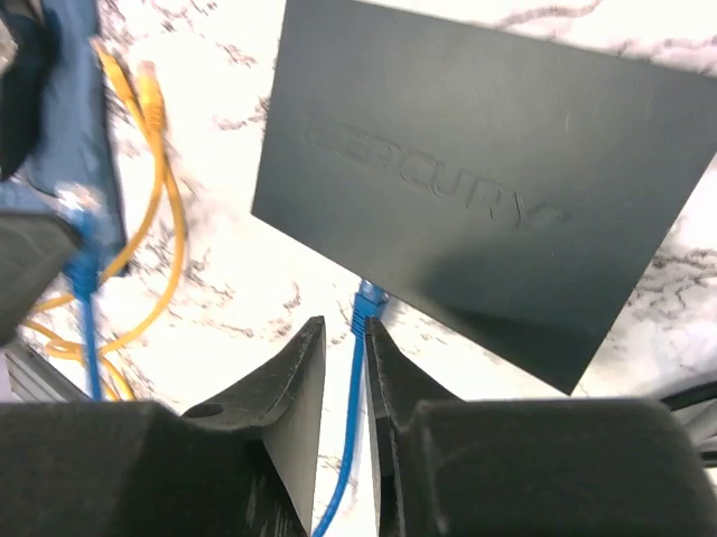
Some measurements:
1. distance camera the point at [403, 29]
14.9 cm
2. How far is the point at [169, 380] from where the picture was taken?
34.9 cm
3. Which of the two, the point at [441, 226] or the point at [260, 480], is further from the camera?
the point at [441, 226]
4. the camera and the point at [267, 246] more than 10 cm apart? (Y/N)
Y
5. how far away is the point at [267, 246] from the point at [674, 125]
19.3 cm
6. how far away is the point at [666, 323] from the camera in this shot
14.5 cm
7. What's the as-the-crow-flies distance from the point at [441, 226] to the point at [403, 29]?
6.9 cm
